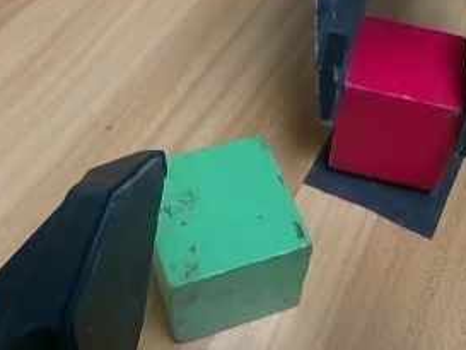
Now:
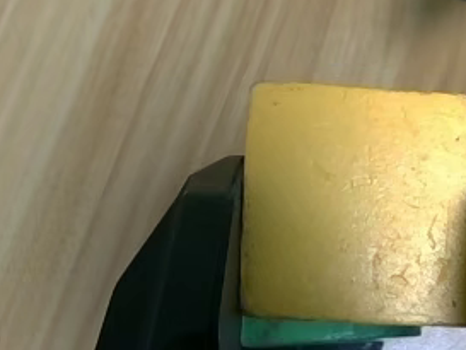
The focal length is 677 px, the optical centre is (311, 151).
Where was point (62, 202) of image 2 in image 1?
[185, 50]
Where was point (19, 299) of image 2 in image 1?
[135, 105]
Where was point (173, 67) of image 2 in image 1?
out of view
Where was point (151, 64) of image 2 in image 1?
out of view
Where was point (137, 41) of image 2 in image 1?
out of view
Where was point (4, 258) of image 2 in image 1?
[128, 76]
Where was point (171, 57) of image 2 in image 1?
out of view
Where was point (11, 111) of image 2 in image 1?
out of view
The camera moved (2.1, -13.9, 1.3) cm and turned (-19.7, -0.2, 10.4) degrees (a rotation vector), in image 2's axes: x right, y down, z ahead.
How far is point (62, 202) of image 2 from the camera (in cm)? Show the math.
In image 1: (185, 50)
Lens distortion: small
Without the rotation = (185, 50) rotated by (19.7, 0.2, -10.4) degrees = (132, -181)
Disparity in y = -181 - 202 = -383 px
Pixels from centre = -181 - 151 = -332 px
Depth = (focal length · move down - pixels from centre · move ahead) / disparity = (677 · (-13.9) - (-332) · 1.3) / (-383) = (-9410.3 - (-431.6)) / (-383) = -8978.7 / (-383) = 23.4 cm
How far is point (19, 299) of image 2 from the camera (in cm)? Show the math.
In image 1: (135, 105)
Lens distortion: small
Without the rotation = (135, 105) rotated by (19.7, 0.2, -10.4) degrees = (96, -106)
Disparity in y = -106 - 299 = -405 px
Pixels from centre = -106 - 151 = -257 px
Depth = (focal length · move down - pixels from centre · move ahead) / disparity = (677 · (-13.9) - (-257) · 1.3) / (-405) = (-9410.3 - (-334.1)) / (-405) = -9076.2 / (-405) = 22.4 cm
